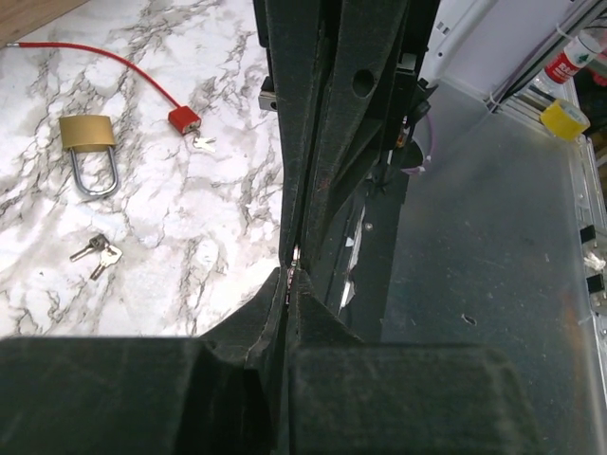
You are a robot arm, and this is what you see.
Operator: If y grows downward from the top of the photo, does the brass padlock have a bigger y than the key @ (110, 255)?
Robot: No
Operator: Sorting the image centre and the key @ (110, 255) by x descending, which comes first, the object or the centre?
Robot: The centre
